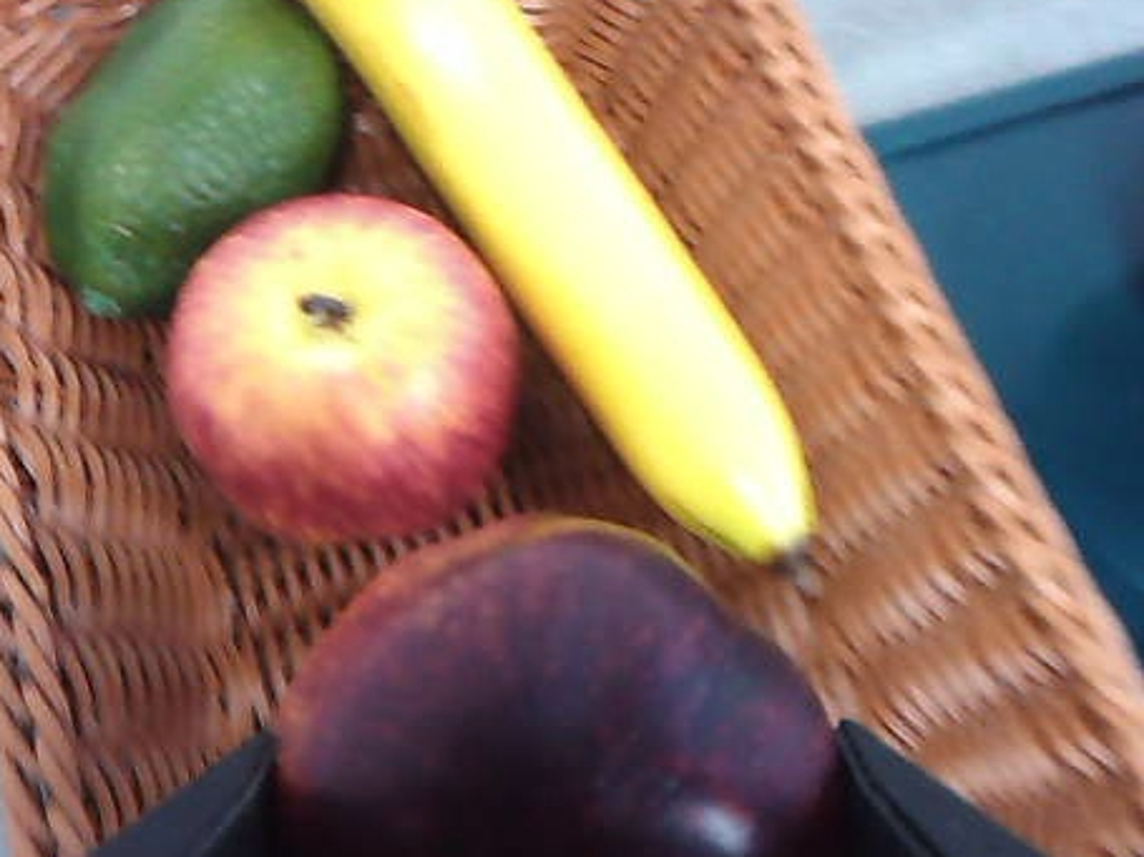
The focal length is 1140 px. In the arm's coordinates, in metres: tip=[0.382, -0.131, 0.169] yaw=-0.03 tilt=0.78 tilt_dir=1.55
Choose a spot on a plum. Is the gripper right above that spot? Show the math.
Plum: at (559, 815)
Going straight down, the gripper lands at: (571, 760)
Error right in the picture ≈ -0.002 m
Error up in the picture ≈ -0.009 m
Picture right, in the arm's axes = (cos(yaw), sin(yaw)) = (cos(-0.03), sin(-0.03)) = (1.000, -0.030)
Picture up, in the arm's axes = (-sin(yaw), cos(yaw)) = (0.030, 1.000)
Move = error right · picture right + error up · picture up = -0.002 · (1.000, -0.030) + (-0.009) · (0.030, 1.000) = (-0.002, -0.009) m
New position = tip + move = (0.382, -0.131) + (-0.002, -0.009) = (0.380, -0.140) m
Distance to move = √((-0.002)² + (-0.009)²) = 0.009 m
Lined up (within 0.02 m)? 0.009 < 0.02, so yes
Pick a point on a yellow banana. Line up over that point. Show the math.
Yellow banana: at (544, 212)
Going straight down, the gripper lands at: (571, 760)
Error right in the picture ≈ -0.006 m
Error up in the picture ≈ 0.134 m
Picture right, in the arm's axes = (cos(yaw), sin(yaw)) = (cos(-0.03), sin(-0.03)) = (1.000, -0.030)
Picture up, in the arm's axes = (-sin(yaw), cos(yaw)) = (0.030, 1.000)
Move = error right · picture right + error up · picture up = -0.006 · (1.000, -0.030) + 0.134 · (0.030, 1.000) = (-0.002, 0.134) m
New position = tip + move = (0.382, -0.131) + (-0.002, 0.134) = (0.380, 0.003) m
Distance to move = √((-0.002)² + 0.134²) = 0.134 m
Lined up already (within 0.02 m)? 0.134 ≥ 0.02, so no
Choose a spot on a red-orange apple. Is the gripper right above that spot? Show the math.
Red-orange apple: at (345, 358)
Going straight down, the gripper lands at: (571, 760)
Error right in the picture ≈ -0.042 m
Error up in the picture ≈ 0.085 m
Picture right, in the arm's axes = (cos(yaw), sin(yaw)) = (cos(-0.03), sin(-0.03)) = (1.000, -0.030)
Picture up, in the arm's axes = (-sin(yaw), cos(yaw)) = (0.030, 1.000)
Move = error right · picture right + error up · picture up = -0.042 · (1.000, -0.030) + 0.085 · (0.030, 1.000) = (-0.039, 0.086) m
New position = tip + move = (0.382, -0.131) + (-0.039, 0.086) = (0.343, -0.045) m
Distance to move = √((-0.039)² + 0.086²) = 0.094 m
Lined up (within 0.02 m)? 0.094 ≥ 0.02, so no
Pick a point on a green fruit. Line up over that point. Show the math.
Green fruit: at (192, 136)
Going straight down, the gripper lands at: (571, 760)
Error right in the picture ≈ -0.080 m
Error up in the picture ≈ 0.145 m
Picture right, in the arm's axes = (cos(yaw), sin(yaw)) = (cos(-0.03), sin(-0.03)) = (1.000, -0.030)
Picture up, in the arm's axes = (-sin(yaw), cos(yaw)) = (0.030, 1.000)
Move = error right · picture right + error up · picture up = -0.080 · (1.000, -0.030) + 0.145 · (0.030, 1.000) = (-0.076, 0.147) m
New position = tip + move = (0.382, -0.131) + (-0.076, 0.147) = (0.306, 0.016) m
Distance to move = √((-0.076)² + 0.147²) = 0.165 m
Lined up already (within 0.02 m)? 0.165 ≥ 0.02, so no
